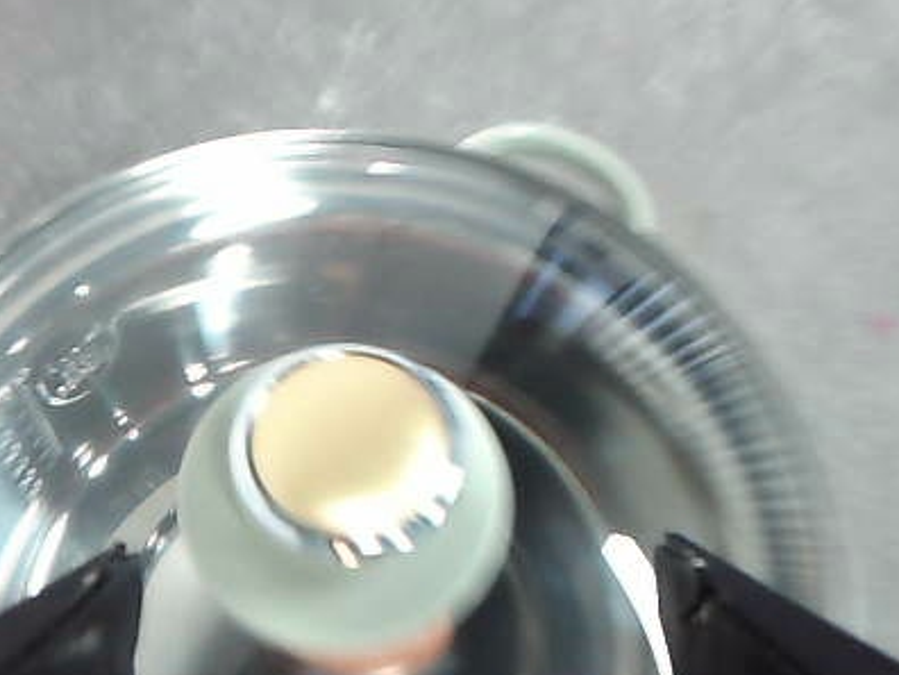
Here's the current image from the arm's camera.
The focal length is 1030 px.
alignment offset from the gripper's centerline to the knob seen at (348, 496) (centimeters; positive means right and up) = (-0.9, -2.1)
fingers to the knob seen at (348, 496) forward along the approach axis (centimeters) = 6.2
